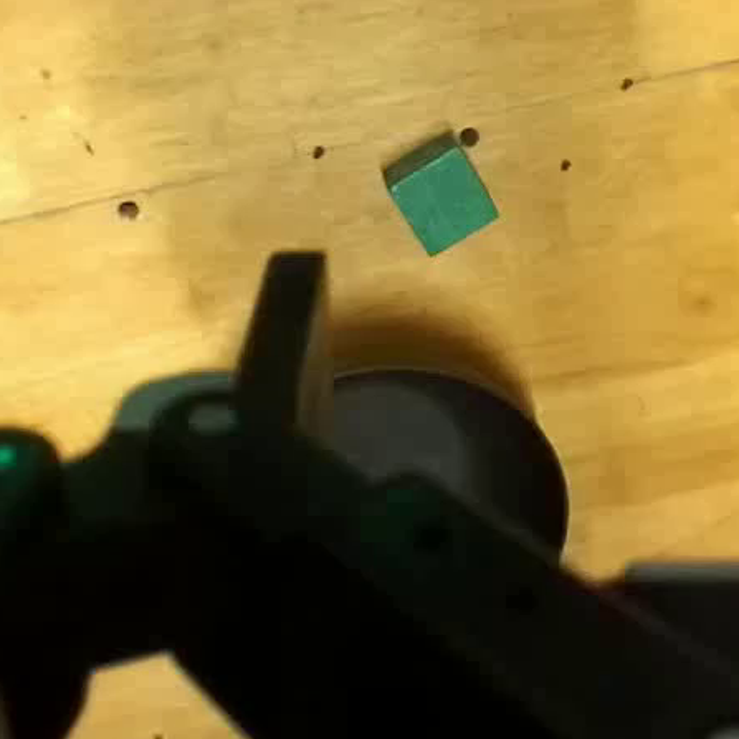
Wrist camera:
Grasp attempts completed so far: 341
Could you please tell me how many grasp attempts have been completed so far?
So far, 341 grasp attempts have been completed.

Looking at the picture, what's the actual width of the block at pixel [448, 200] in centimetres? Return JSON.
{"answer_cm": 3.8}

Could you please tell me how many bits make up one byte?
Eight bits

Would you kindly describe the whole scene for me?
A wooden surface with several small dark holes and a thin seam fills the background, and a green block rests on it near the top. The lower part of the view is mostly covered by dark, out-of-focus gripper parts. A dark, round-edged object with a greyish middle is partly hidden behind them.

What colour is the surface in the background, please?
Yellowish brown

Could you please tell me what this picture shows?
It shows a small green block on a wooden surface, with the dark, blurry parts of a gripper and a round object in front of it.

